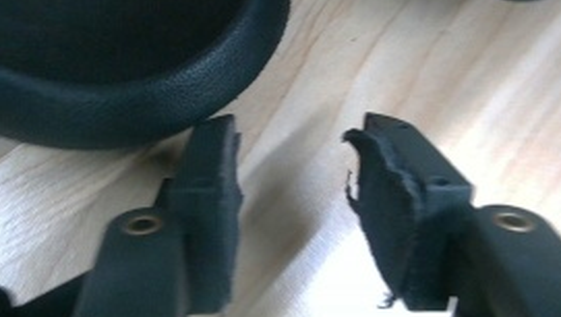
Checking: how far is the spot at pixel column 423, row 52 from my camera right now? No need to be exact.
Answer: ~6 inches
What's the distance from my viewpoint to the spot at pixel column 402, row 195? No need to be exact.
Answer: ~3 inches
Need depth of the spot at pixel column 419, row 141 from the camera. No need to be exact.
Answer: ~4 inches
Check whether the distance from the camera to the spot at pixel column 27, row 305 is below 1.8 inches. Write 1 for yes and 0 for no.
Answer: 0
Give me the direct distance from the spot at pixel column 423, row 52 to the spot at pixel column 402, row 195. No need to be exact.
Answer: ~3 inches
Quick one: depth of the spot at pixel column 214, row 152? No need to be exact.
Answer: ~3 inches
